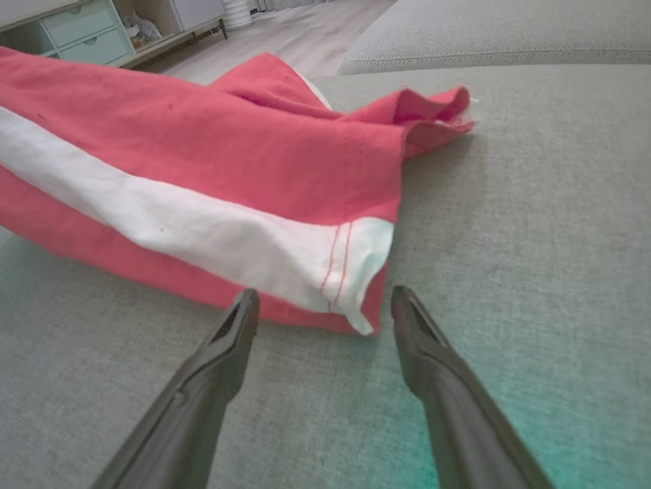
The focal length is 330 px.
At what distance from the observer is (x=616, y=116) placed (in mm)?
224

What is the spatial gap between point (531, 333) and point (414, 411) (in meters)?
0.054

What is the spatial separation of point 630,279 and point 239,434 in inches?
6.63

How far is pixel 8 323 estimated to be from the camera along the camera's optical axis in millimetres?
180

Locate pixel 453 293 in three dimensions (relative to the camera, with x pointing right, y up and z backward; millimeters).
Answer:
(55, -21, -145)

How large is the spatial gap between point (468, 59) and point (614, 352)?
48.1 centimetres

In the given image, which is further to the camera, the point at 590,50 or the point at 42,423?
the point at 590,50

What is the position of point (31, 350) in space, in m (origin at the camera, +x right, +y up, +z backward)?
(-0.155, -0.055, -0.165)

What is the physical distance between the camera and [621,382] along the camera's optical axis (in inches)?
4.26

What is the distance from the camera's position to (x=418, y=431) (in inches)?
4.35

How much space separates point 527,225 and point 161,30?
2.931 meters

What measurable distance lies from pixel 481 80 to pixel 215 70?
207.4 cm

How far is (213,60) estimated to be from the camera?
2.229m

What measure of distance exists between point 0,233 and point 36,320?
0.416 ft

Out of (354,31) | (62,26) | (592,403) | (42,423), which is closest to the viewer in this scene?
(592,403)

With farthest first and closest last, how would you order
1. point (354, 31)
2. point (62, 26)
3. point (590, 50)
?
point (354, 31) > point (62, 26) > point (590, 50)

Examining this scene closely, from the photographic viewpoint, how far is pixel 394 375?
124mm

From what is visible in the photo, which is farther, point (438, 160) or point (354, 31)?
point (354, 31)

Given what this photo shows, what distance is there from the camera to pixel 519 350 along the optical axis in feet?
0.398

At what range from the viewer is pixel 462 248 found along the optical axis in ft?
0.542

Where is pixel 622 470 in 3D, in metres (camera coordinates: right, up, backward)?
(0.090, -0.068, -0.093)

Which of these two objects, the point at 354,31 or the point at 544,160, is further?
the point at 354,31

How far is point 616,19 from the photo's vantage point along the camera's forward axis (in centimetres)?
44.0
